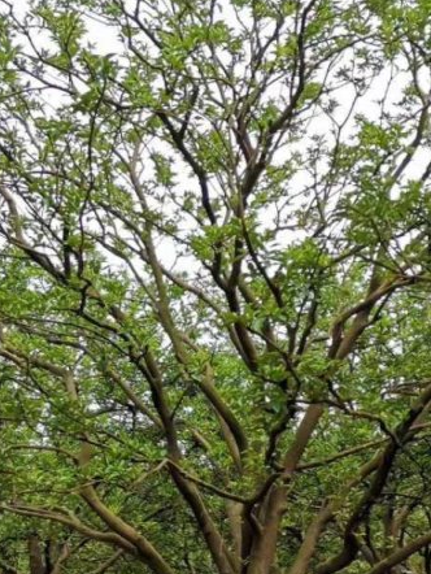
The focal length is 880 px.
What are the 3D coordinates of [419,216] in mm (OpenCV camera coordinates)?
(1162, -389, 5094)

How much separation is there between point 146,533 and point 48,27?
4.52m

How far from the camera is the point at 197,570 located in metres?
10.0

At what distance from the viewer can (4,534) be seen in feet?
25.0

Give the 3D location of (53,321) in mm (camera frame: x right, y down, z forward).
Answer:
(-1106, 247, 6076)

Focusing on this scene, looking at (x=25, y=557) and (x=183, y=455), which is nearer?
(x=183, y=455)

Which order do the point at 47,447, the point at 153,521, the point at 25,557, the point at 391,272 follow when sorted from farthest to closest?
1. the point at 25,557
2. the point at 153,521
3. the point at 47,447
4. the point at 391,272

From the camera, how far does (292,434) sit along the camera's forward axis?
720 centimetres

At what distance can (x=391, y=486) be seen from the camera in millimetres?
7203

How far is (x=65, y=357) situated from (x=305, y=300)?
223 centimetres

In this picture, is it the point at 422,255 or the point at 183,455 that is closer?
the point at 422,255

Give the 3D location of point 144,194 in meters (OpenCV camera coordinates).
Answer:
(-0.58, -0.74, 7.39)

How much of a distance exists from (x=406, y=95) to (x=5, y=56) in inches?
120

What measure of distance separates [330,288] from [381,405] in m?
1.57

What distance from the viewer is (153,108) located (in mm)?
6258

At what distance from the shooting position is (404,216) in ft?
16.2

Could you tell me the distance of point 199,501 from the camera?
20.7ft

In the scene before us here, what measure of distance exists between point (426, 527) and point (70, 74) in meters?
6.70

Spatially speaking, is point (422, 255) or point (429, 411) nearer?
point (422, 255)

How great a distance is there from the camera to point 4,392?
6131mm

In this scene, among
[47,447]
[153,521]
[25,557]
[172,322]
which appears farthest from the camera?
[25,557]

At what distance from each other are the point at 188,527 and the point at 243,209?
156 inches

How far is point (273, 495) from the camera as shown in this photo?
6.48 meters
